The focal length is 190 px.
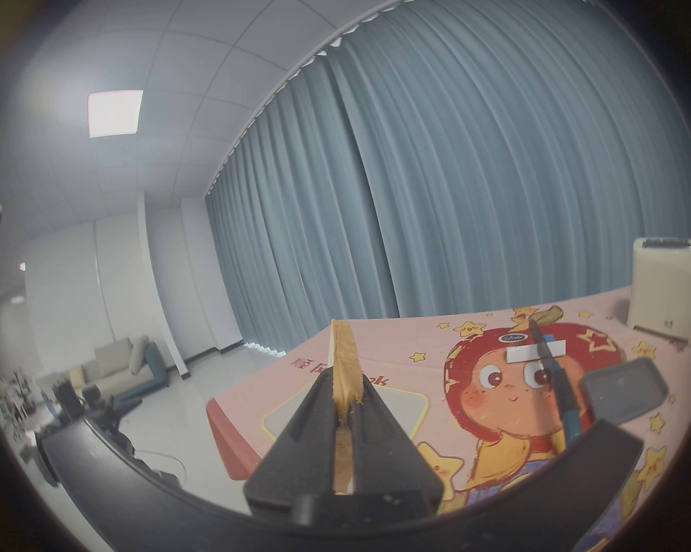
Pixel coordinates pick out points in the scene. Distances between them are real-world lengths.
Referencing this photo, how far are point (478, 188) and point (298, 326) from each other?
1899 millimetres

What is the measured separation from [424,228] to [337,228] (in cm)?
60.7

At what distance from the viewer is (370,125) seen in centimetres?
99.9

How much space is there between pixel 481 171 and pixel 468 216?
0.245 m

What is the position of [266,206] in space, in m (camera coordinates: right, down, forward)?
(-0.808, -0.713, 1.764)

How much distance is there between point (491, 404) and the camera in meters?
0.196

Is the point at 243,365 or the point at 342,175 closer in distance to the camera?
the point at 342,175

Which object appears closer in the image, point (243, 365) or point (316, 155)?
point (316, 155)

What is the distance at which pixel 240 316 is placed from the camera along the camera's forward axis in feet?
9.451

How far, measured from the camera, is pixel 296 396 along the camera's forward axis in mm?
354

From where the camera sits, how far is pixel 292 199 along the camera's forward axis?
5.002ft

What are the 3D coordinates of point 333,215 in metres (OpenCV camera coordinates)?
(-0.083, -0.437, 1.304)

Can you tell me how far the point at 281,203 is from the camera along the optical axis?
1.592m

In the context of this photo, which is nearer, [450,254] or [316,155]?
[450,254]

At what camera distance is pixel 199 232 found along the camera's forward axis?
2.798 m

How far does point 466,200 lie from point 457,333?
0.739 metres

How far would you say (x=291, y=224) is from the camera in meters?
1.597
